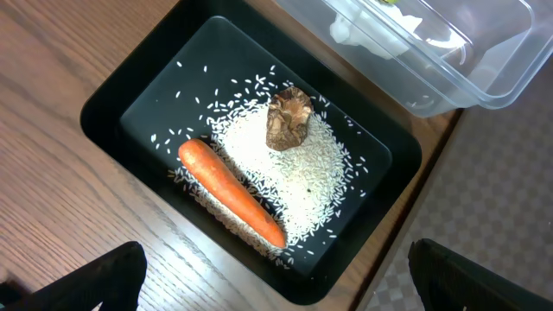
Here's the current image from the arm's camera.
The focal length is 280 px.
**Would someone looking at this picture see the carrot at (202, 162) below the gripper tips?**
no

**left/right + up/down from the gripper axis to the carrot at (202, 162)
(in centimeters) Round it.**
7 left, then 4 down

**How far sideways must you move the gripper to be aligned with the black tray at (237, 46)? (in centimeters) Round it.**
4 left

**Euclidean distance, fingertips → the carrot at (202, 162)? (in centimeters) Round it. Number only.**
17

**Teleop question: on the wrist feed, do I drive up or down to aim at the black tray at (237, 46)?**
up

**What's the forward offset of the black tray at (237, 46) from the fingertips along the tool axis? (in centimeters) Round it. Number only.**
25

